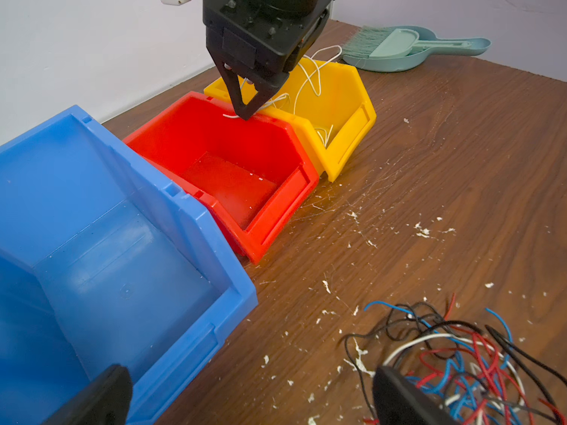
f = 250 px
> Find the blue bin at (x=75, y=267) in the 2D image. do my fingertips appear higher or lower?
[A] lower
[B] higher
[A] lower
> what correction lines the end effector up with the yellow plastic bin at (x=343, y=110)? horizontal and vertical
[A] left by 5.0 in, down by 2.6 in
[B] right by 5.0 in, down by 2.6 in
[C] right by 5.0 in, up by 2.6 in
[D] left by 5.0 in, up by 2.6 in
[C] right by 5.0 in, up by 2.6 in
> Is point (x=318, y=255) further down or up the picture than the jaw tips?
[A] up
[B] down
[A] up
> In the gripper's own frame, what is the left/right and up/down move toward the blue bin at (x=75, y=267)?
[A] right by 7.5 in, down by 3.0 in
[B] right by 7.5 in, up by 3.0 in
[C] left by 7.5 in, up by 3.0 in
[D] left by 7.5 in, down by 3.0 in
[D] left by 7.5 in, down by 3.0 in
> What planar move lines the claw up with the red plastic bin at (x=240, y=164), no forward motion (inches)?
Left by 0.3 in, up by 0.2 in
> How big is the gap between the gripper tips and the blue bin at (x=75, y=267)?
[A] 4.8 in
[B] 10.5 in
[B] 10.5 in
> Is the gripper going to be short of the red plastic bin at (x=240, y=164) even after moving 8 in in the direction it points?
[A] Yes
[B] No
[A] Yes
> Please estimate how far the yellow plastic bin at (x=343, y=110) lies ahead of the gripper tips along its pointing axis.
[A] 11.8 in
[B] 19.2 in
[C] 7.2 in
[A] 11.8 in
